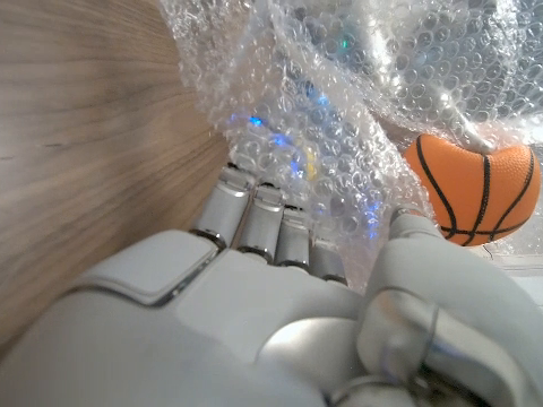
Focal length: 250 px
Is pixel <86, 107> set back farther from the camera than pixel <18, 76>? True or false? True
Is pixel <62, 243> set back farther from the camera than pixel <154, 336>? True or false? True
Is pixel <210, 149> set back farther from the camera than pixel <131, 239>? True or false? True
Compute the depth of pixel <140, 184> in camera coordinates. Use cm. 16.8
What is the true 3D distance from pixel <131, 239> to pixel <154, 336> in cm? 11.1
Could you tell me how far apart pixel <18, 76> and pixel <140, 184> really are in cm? 6.4
